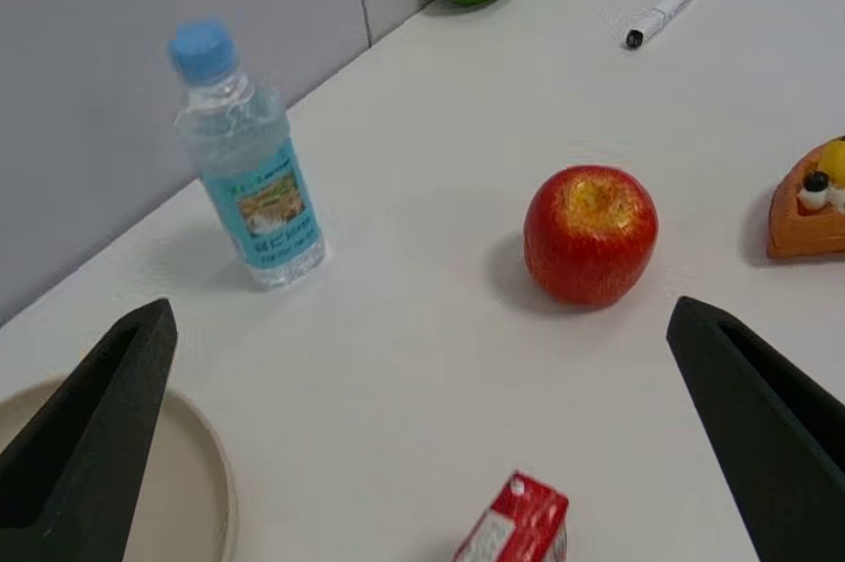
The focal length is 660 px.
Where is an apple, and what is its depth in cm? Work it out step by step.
Location: (590, 216)
Endpoints: (576, 303), (603, 167)
Apparent span = √((603 - 576)² + (303 - 167)²) = 139 px
Physical span ≈ 8.1 cm
Distance = focal length · physical span / apparent span = 660 · 8.1 / 139 = 38.5 cm
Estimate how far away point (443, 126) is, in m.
0.527
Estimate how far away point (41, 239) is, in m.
0.478
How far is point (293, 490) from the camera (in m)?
0.368
